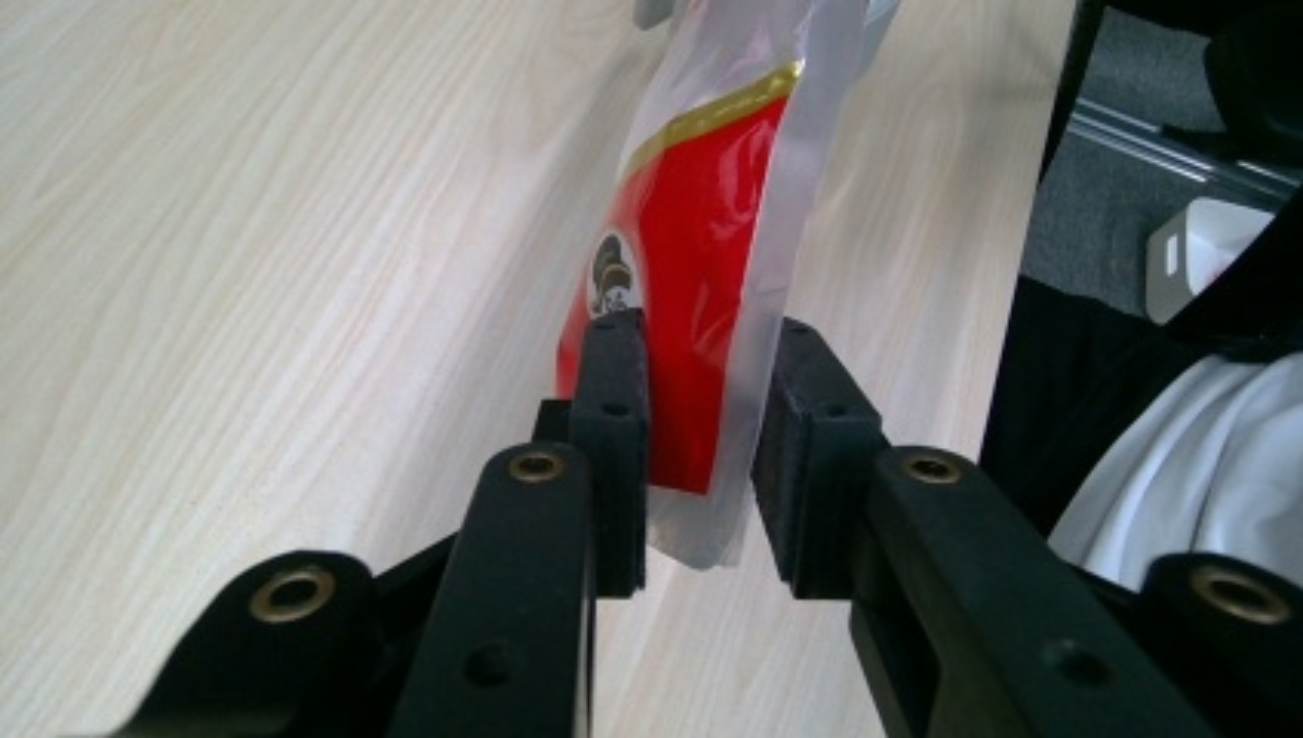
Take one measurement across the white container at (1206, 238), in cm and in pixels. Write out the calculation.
True span ≈ 19.6 cm
Opposite edges: (1147, 293), (1234, 206)
Apparent span = sqrt((1234 - 1147)^2 + (293 - 206)^2) = 123 px
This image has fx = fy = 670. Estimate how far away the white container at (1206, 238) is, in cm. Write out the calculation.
Depth = focal length * true span / apparent span = 670 * 19.6 / 123 = 106.8 cm
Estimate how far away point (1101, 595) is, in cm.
6.7
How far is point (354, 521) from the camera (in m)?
0.258
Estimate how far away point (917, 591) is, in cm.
6.5
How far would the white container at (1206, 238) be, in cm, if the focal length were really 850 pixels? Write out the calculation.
Depth = focal length * true span / apparent span = 850 * 19.6 / 123 = 135.4 cm
